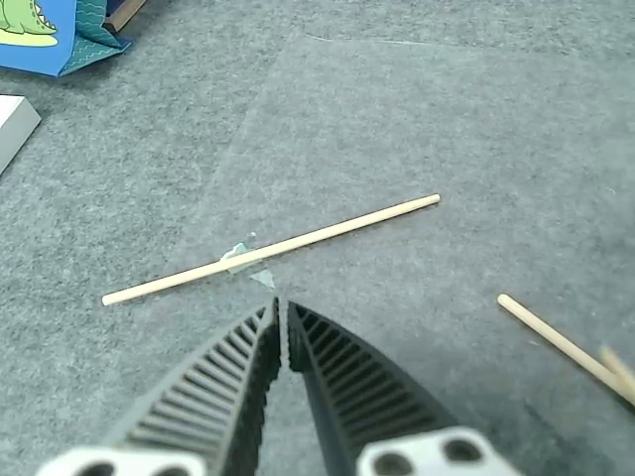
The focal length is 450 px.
What's the camera depth reading for pixel (405, 153)? Roughly is fine. Answer: 28 cm
In this picture, how far from the camera is pixel (575, 132)? Roughly is fine. Answer: 27 cm
Looking from the camera, how much further away is pixel (367, 42) than pixel (458, 307)? Roughly is fine. Answer: 13 cm
need distance pixel (323, 229) to pixel (272, 71)
Roughly is fine. Answer: 15 cm
Estimate the distance between the camera and pixel (343, 448). Roughly is fine. Answer: 8 cm
Which one's nearer, pixel (272, 71) or pixel (323, 229)? Answer: pixel (323, 229)
Distance of pixel (575, 132) relative to pixel (405, 153)? Roughly is fine. Answer: 10 cm
